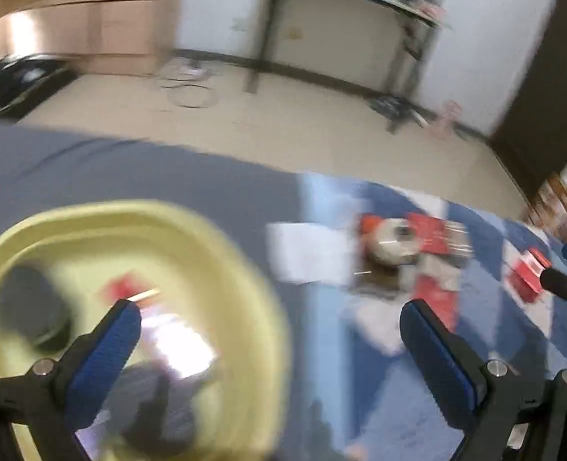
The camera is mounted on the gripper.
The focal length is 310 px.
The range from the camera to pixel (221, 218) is 0.3 meters.
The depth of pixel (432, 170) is 1.5 meters.
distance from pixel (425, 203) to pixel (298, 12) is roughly 1.7 meters
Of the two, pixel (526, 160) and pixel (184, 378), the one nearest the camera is pixel (184, 378).
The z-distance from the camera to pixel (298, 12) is 1.5 meters.
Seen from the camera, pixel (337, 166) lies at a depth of 1.3 meters.
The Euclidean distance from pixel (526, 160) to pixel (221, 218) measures 2.4 meters.
